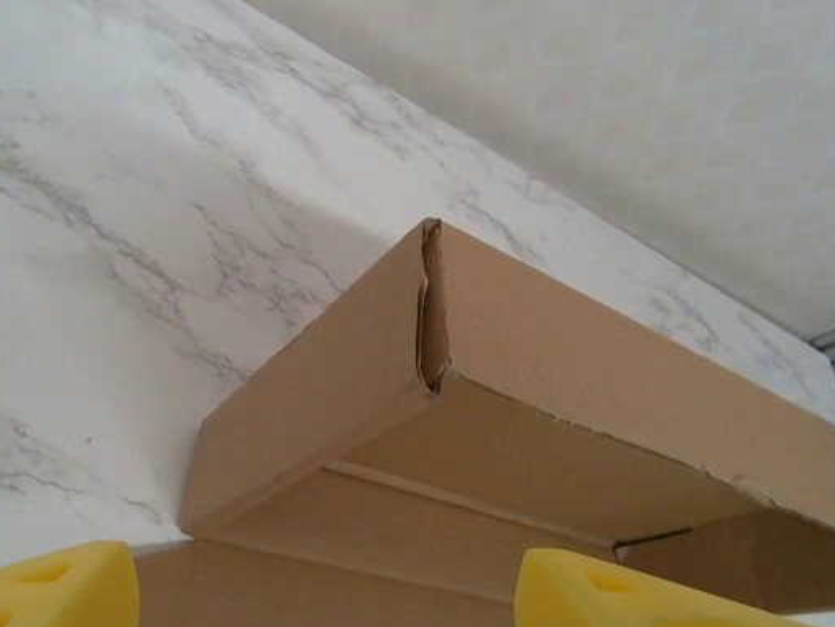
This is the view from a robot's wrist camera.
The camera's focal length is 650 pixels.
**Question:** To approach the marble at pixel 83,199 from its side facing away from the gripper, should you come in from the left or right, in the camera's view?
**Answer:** left

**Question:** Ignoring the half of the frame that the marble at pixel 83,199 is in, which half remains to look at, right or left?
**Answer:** right

